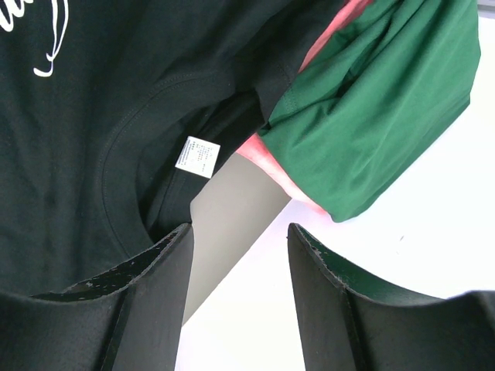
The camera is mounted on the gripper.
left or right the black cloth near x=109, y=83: left
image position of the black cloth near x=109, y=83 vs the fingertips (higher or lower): higher
